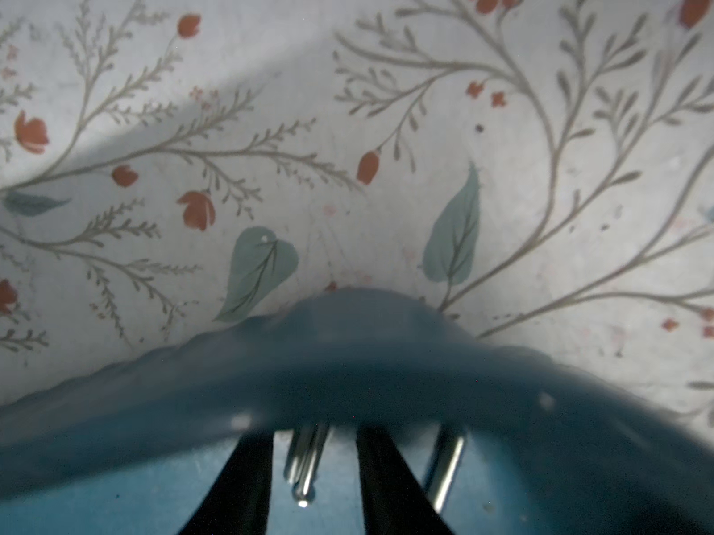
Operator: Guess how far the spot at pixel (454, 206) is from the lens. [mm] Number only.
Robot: 91
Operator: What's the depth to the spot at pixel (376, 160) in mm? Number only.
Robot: 88
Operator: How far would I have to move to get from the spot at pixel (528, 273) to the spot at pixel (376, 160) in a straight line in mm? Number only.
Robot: 55
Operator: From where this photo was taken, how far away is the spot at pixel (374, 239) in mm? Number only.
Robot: 92
